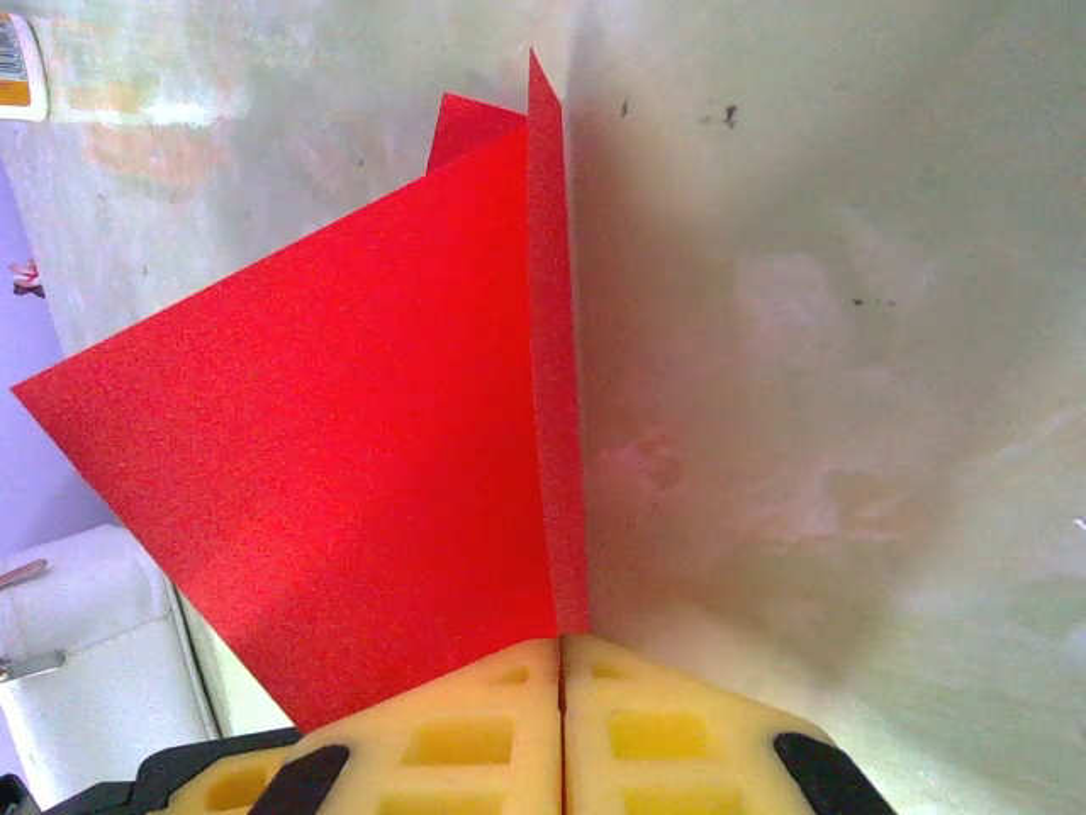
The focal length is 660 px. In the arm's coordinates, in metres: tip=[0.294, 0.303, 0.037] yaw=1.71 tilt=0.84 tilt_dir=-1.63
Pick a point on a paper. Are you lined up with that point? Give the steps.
Paper: pixel (345, 459)
Where the gripper would land if lowered vertically: (669, 598)
Offset right in the picture ≈ -0.030 m
Offset up in the picture ≈ 0.027 m
Picture right, in the arm's axes = (cos(yaw), sin(yaw)) = (cos(1.71), sin(1.71)) = (-0.139, 0.990)
Picture up, in the arm's axes = (-sin(yaw), cos(yaw)) = (-0.990, -0.139)
Move = offset right × picture right + offset up × picture up = -0.030 × (-0.139, 0.990) + 0.027 × (-0.990, -0.139) = (-0.023, -0.033) m
Goal = tip + move = (0.294, 0.303) + (-0.023, -0.033) = (0.271, 0.270) m
Distance to move = √((-0.023)² + (-0.033)²) = 0.040 m
Lined up (within 0.02 m)? 0.040 ≥ 0.02, so no
